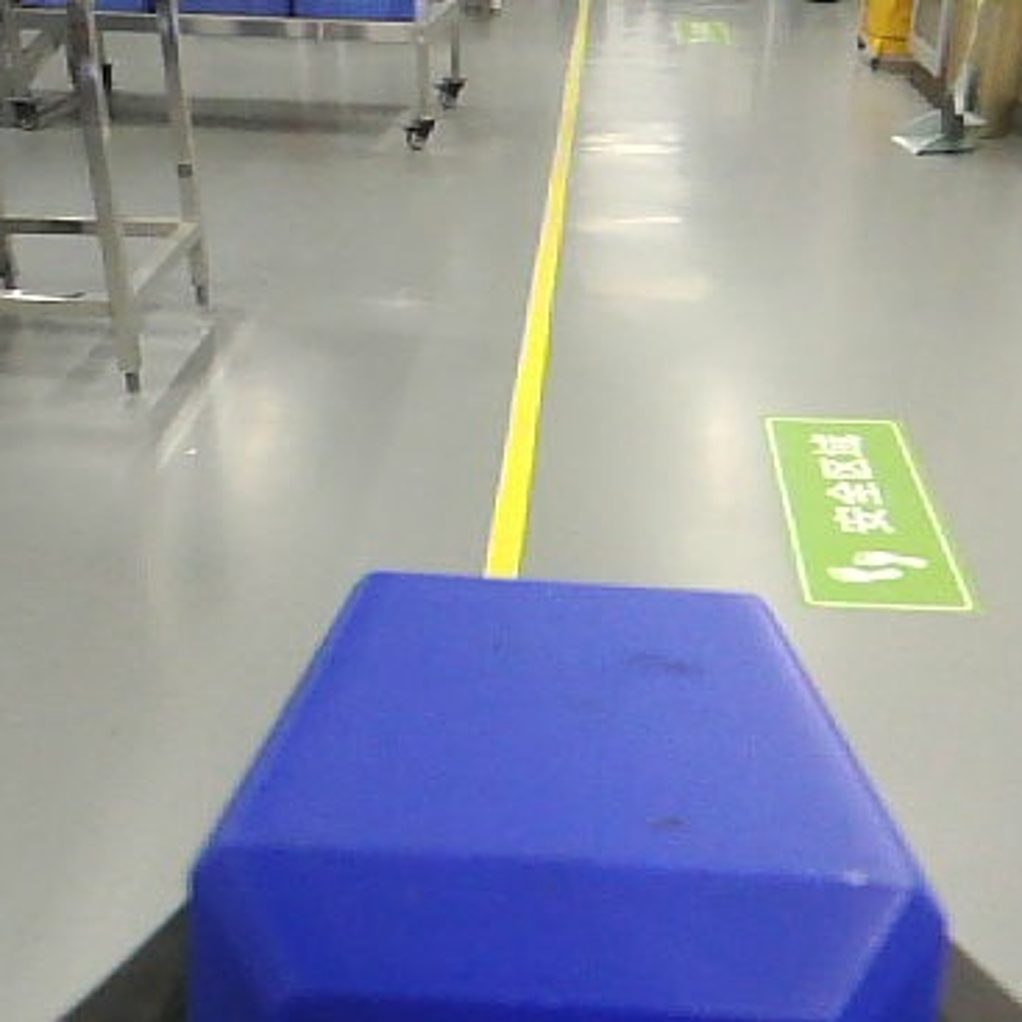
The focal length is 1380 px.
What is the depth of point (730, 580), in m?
2.244
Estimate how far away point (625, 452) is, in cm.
265.0
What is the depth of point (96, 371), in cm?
296.2
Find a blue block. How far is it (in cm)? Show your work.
Pixel: (561, 889)
Edge pixels: (196, 946), (943, 954)
Span in pixels = sqrt((943 - 196)^2 + (954 - 946)^2) = 747 px
Physical span: about 4.5 cm
Distance from the camera = focal length * physical span / span in pixels = 1380 * 4.5 / 747 = 8.3 cm
